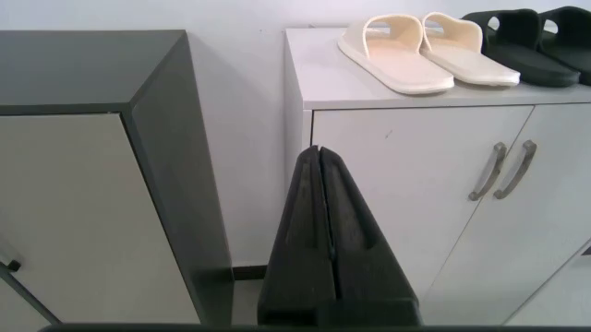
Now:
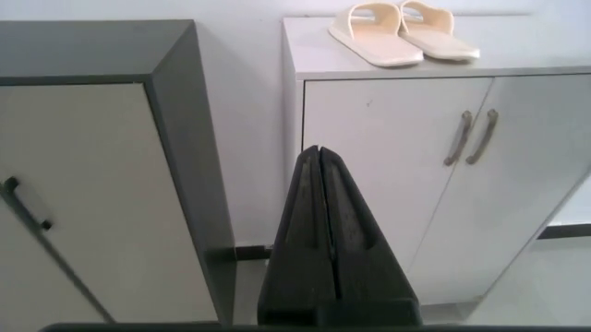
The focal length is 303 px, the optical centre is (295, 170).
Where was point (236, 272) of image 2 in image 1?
[233, 292]
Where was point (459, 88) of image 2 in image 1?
[493, 118]
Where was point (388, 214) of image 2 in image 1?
[402, 249]
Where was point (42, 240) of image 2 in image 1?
[12, 282]
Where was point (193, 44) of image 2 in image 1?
[185, 57]
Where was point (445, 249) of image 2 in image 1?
[462, 281]
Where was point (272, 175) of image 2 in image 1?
[273, 194]
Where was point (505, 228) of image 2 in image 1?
[529, 260]
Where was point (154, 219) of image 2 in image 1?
[139, 259]
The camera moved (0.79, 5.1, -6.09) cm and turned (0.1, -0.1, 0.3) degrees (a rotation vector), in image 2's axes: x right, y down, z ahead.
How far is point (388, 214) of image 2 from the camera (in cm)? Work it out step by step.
Match in image 1: (402, 249)
Lens distortion: small
Without the rotation = (402, 249) rotated by (-0.1, 0.1, -0.3) degrees = (403, 249)
Parallax in y = 249 - 214 = 35 px
Pixels from centre = 249 - 170 = 79 px
Depth = (focal length × move down - pixels from centre × move ahead) / parallax = (303 × 5.1 - 79 × (-6.09)) / 35 = (1545.3 - (-481.11)) / 35 = 2026.41 / 35 = 57.9 cm
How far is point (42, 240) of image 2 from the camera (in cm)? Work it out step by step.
Match in image 1: (12, 282)
Lens distortion: small
Without the rotation = (12, 282) rotated by (-0.1, 0.1, -0.3) degrees = (13, 284)
Parallax in y = 284 - 240 = 44 px
Pixels from centre = 284 - 170 = 114 px
Depth = (focal length × move down - pixels from centre × move ahead) / parallax = (303 × 5.1 - 114 × (-6.09)) / 44 = (1545.3 - (-694.26)) / 44 = 2239.56 / 44 = 50.9 cm
